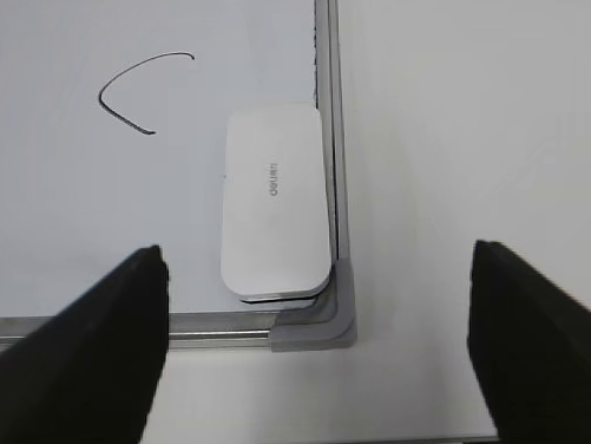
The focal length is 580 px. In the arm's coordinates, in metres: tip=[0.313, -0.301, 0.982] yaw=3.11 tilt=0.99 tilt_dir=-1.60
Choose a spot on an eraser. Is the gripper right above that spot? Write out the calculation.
Eraser: pixel (273, 202)
Spot straight below the gripper: (316, 428)
Gap right in the picture ~ -0.024 m
Gap up in the picture ~ 0.118 m
Picture right, in the arm's axes = (cos(yaw), sin(yaw)) = (cos(3.11), sin(3.11)) = (-1.000, 0.032)
Picture up, in the arm's axes = (-sin(yaw), cos(yaw)) = (-0.032, -1.000)
Move = gap right * picture right + gap up * picture up = -0.024 * (-1.000, 0.032) + 0.118 * (-0.032, -1.000) = (0.020, -0.119) m
New position = tip + move = (0.313, -0.301) + (0.020, -0.119) = (0.333, -0.420) m
Length of the move = sqrt(0.020**2 + (-0.119)**2) = 0.121 m
Lined up (within 0.02 m)? 0.121 >= 0.02, so no
